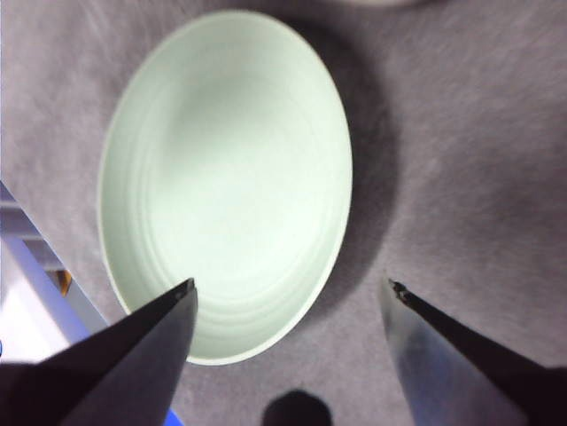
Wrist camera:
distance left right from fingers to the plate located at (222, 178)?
To line the gripper up with the plate located at (222, 178), it needs to move 44 mm left.
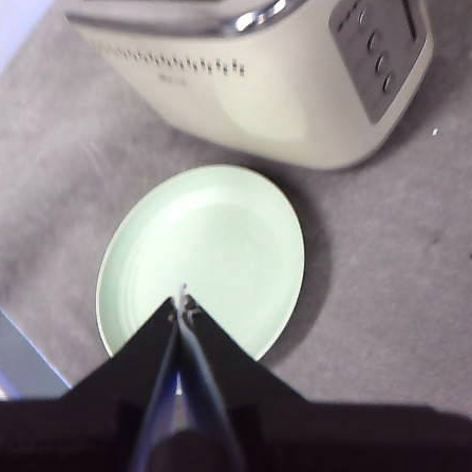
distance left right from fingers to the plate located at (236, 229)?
To line the gripper up with the plate located at (236, 229), it needs to move 49 mm right.
